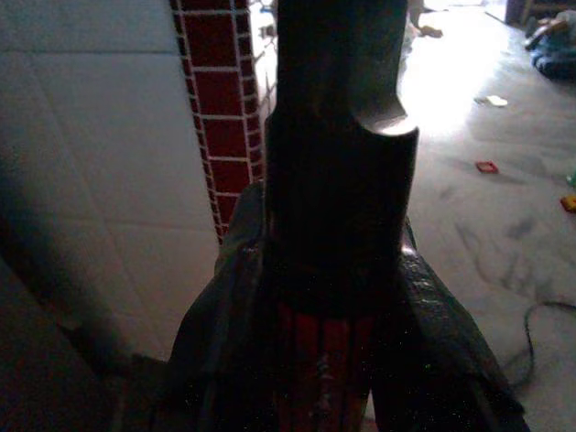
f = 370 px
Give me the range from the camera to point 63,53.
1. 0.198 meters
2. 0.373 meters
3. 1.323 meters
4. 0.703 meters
2
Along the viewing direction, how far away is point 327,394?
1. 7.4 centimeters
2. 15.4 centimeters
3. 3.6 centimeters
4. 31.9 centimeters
1
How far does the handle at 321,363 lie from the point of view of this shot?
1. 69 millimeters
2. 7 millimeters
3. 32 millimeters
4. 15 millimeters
1
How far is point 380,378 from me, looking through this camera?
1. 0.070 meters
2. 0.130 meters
1
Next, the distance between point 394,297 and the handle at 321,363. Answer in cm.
1.8 centimeters
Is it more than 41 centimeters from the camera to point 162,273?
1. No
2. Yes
2
